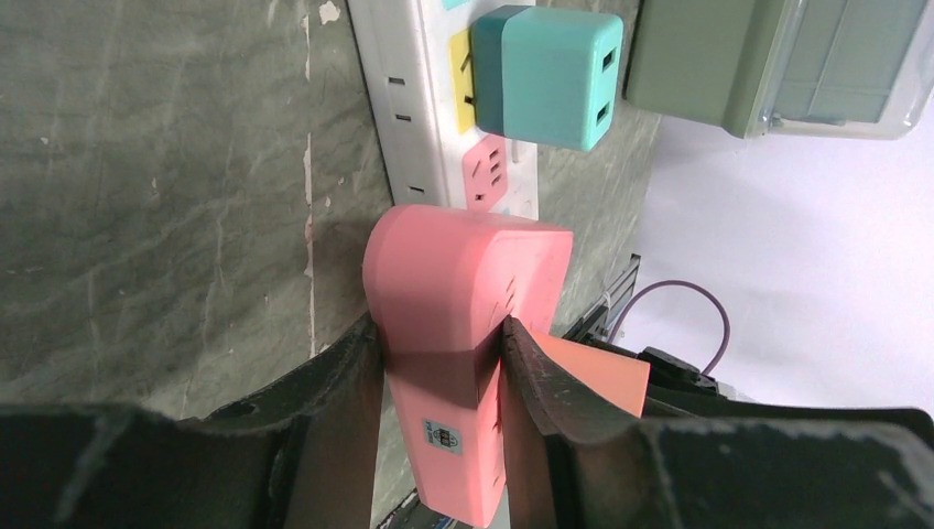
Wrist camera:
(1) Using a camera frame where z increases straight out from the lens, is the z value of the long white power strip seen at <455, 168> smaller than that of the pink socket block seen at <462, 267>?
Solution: no
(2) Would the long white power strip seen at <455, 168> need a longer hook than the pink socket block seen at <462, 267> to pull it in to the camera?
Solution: yes
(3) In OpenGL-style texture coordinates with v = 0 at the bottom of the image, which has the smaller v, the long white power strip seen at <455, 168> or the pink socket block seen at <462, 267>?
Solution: the pink socket block
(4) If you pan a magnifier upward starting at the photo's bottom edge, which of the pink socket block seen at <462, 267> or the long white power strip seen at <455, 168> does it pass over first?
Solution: the pink socket block
